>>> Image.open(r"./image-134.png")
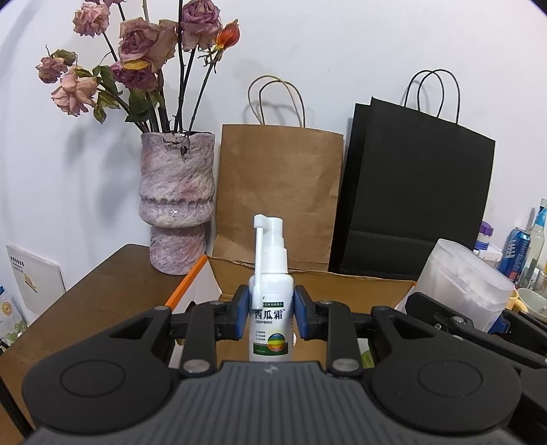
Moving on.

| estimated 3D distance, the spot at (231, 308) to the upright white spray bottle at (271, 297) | 3.4 cm |
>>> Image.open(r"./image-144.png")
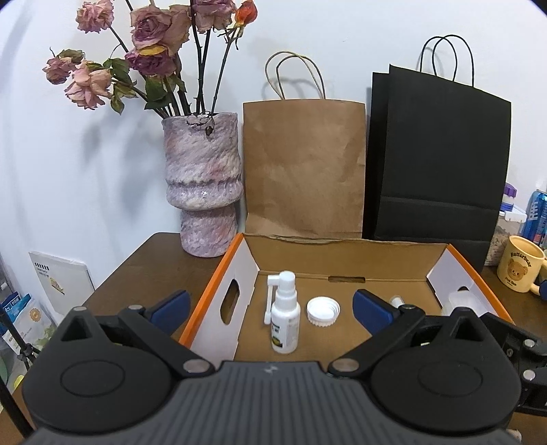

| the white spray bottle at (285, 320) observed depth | 23.3 cm |
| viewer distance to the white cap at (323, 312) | 29.9 cm |
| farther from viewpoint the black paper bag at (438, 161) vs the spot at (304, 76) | the spot at (304, 76) |
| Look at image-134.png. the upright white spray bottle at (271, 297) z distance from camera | 13.8 cm |
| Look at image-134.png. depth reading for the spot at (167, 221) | 37.2 cm |
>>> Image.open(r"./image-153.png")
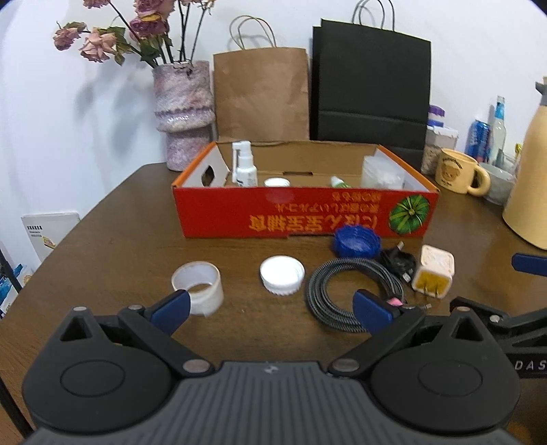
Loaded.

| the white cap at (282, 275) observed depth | 23.8 cm |
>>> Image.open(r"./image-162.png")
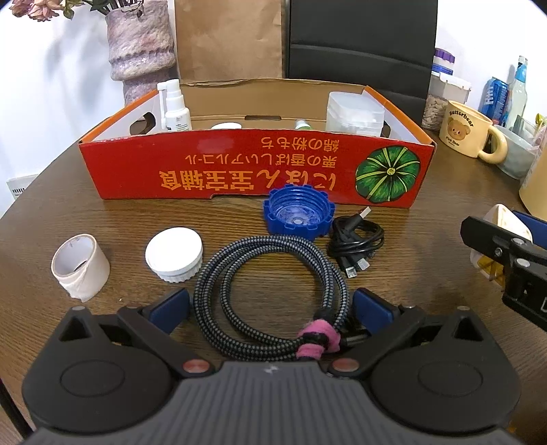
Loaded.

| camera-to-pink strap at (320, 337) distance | 11.4 cm |
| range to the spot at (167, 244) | 17.0 cm |
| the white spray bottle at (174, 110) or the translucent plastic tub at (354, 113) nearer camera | the translucent plastic tub |
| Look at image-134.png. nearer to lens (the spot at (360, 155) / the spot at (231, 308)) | the spot at (231, 308) |
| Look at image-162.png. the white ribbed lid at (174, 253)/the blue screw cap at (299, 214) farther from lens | the blue screw cap |
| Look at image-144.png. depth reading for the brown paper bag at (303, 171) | 40.5 cm |
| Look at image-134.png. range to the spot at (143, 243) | 54.0 cm |
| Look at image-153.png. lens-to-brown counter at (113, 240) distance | 31.3 cm |
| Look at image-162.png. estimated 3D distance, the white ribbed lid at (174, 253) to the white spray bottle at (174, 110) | 17.5 cm |
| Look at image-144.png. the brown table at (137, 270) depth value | 39.6 cm |
